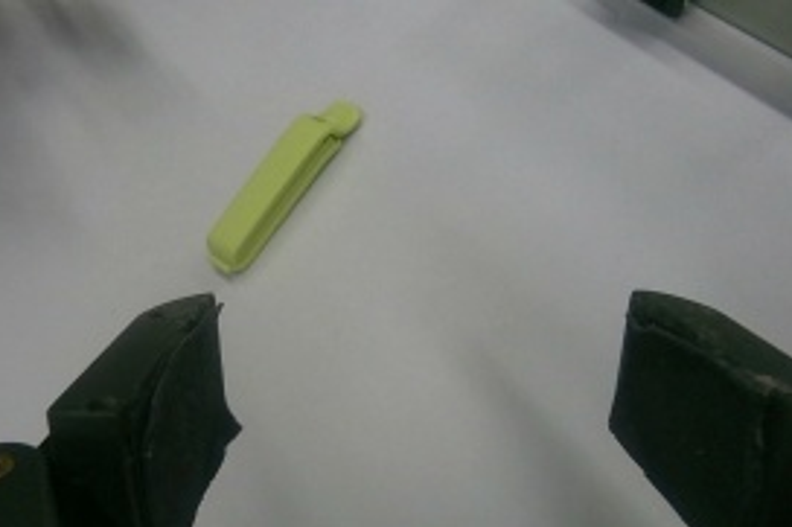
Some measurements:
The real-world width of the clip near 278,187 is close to 15 mm.
